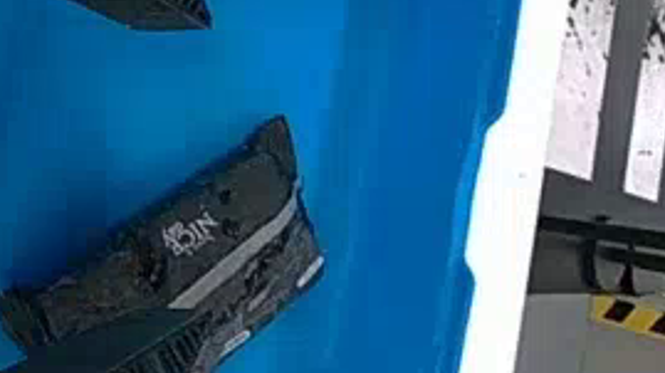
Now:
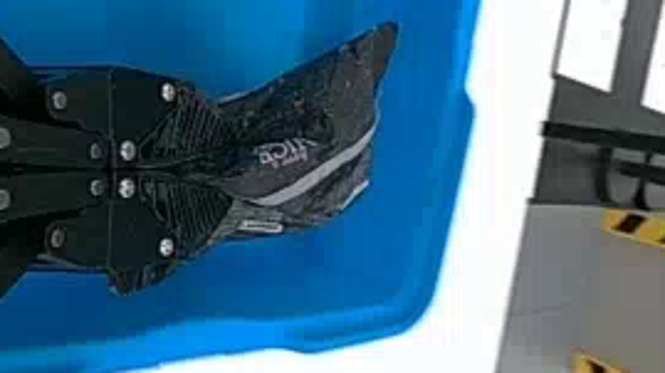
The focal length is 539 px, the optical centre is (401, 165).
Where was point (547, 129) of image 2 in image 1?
[539, 225]
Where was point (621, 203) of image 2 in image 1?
[609, 289]
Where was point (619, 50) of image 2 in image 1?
[598, 141]
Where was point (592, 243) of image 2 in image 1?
[584, 333]
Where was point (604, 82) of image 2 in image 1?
[586, 172]
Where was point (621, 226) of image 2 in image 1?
[610, 313]
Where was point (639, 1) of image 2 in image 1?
[614, 93]
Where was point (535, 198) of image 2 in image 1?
[529, 290]
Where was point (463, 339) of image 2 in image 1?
out of view
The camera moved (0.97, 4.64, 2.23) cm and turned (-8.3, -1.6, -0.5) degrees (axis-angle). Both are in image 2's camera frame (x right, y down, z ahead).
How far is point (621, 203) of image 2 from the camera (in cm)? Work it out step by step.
Match in image 1: (609, 289)
Lens distortion: small
With the camera's turn undone = (609, 289) rotated by (8.3, 1.6, 0.5) degrees = (621, 212)
Shift in y = 212 − 203 = 9 px, too small to triangulate
Depth ≈ 230.1 cm
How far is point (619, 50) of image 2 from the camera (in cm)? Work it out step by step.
Match in image 1: (598, 141)
Lens distortion: small
With the camera's turn undone = (598, 141) rotated by (8.3, 1.6, 0.5) degrees = (619, 63)
Shift in y = 63 − 50 = 13 px
Pixels from centre = 63 − 165 = -102 px
Depth = (focal length × move down − pixels from centre × move ahead) / shift = (539 × 4.64 − (-102) × 2.23) / 13 = (2500.96 − (-227.46)) / 13 = 2728.42 / 13 = 209.9 cm
